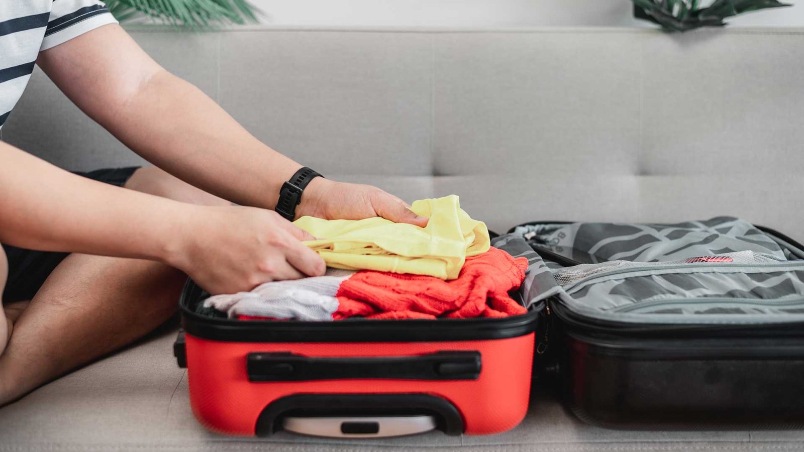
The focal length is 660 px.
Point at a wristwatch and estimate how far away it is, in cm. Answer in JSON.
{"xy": [293, 192], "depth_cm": 82.3}
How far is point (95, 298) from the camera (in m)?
0.76
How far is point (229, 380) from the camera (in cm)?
61.0
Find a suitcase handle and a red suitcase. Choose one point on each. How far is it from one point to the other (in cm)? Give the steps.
Suitcase handle: pixel (364, 367), depth ≈ 60.0 cm
Red suitcase: pixel (356, 374), depth ≈ 60.2 cm
Gap in the image plane ≈ 1.0 cm
Depth gap = 60.2 - 60.0 = 0.2 cm
Distance = √(gap in the image plane² + depth gap²) = √(1.0² + 0.2²) = 1.0 cm
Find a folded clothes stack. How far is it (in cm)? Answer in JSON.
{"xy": [393, 272], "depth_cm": 66.5}
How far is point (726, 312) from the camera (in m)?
0.63
